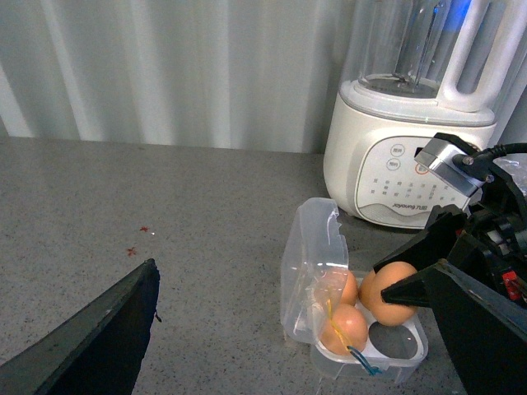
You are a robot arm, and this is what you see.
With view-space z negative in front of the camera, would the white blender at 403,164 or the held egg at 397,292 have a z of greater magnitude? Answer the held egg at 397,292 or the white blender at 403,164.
the white blender

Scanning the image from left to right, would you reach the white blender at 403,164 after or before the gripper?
after

